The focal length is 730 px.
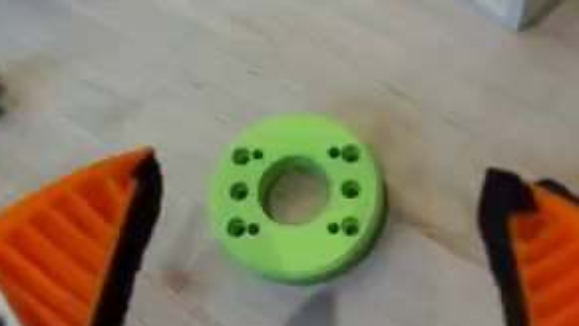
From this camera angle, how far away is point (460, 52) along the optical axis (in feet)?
1.323

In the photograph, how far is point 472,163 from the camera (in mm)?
379

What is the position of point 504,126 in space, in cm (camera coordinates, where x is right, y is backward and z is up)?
(11.4, -38.4, 2.0)

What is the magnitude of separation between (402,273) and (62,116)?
216 mm

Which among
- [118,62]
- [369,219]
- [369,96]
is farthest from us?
[118,62]

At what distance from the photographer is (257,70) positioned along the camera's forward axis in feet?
1.377

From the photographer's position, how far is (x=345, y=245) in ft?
1.160

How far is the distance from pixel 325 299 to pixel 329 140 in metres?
0.081

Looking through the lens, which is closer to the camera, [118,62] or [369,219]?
[369,219]

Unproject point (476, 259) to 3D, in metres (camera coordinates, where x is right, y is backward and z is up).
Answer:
(0.093, -0.362, -0.048)

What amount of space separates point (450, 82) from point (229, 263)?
0.155 metres

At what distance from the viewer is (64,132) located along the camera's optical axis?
42.5 cm

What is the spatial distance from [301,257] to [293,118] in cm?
7.5

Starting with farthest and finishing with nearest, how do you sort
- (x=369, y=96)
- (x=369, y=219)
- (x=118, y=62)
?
(x=118, y=62)
(x=369, y=96)
(x=369, y=219)

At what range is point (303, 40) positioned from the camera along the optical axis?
0.422m

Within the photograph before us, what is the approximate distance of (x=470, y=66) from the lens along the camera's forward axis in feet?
1.309

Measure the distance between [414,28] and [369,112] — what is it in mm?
58

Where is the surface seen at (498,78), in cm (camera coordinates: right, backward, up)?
(11.4, -39.4, 4.6)

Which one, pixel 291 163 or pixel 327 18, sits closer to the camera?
pixel 291 163

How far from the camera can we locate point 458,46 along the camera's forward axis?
15.94 inches

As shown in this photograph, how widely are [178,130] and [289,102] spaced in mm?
65

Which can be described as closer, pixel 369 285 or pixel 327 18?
pixel 369 285

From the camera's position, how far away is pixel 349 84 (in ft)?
1.337
